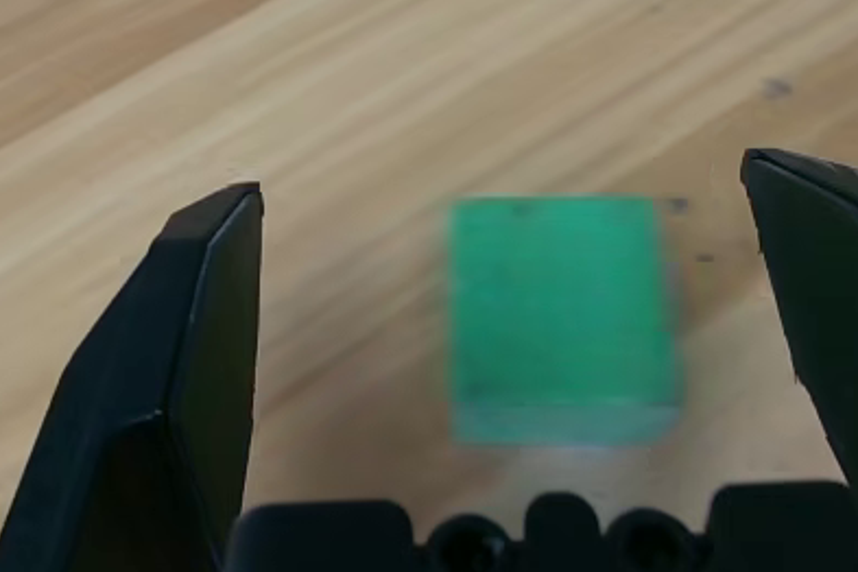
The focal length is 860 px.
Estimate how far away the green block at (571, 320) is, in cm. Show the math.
Physical size ≈ 3.8 cm
Edges: (453, 320), (671, 320)
Size in pixels = 671 - 453 = 218 px
Depth = focal length * physical size / size in pixels = 860 * 3.8 / 218 = 15.0 cm
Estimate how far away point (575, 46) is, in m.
0.228
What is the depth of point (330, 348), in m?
0.195
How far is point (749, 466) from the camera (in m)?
0.175
